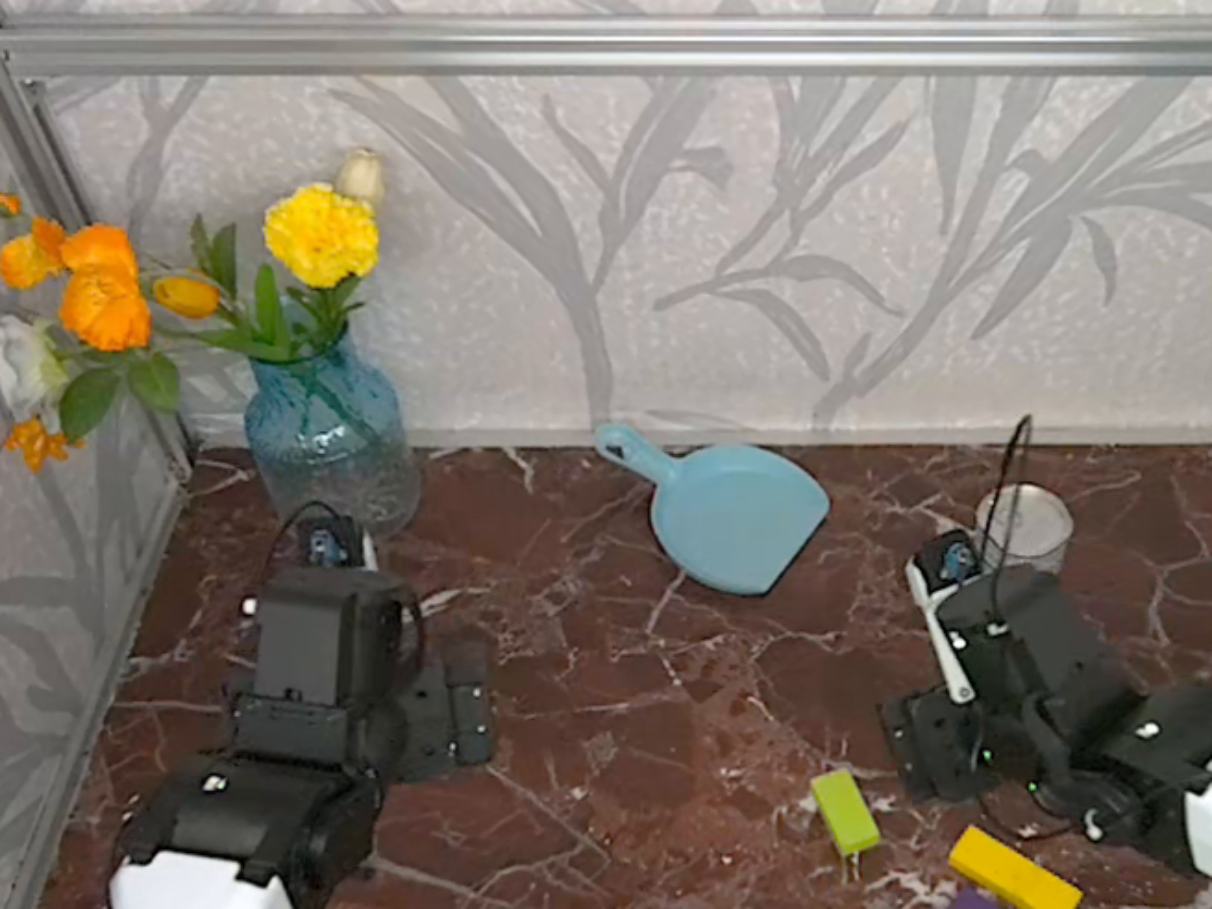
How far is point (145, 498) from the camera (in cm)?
123.5
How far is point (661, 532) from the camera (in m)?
1.137
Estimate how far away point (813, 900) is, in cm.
95.2
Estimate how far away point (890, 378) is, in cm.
122.7
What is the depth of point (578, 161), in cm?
106.0
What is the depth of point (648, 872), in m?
0.968
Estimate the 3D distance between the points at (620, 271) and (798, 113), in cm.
20.4
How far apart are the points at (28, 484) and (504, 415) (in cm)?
39.3
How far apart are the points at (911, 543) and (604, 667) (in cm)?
28.3
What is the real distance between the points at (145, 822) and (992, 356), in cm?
85.6
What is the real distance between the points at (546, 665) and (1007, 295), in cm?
49.9
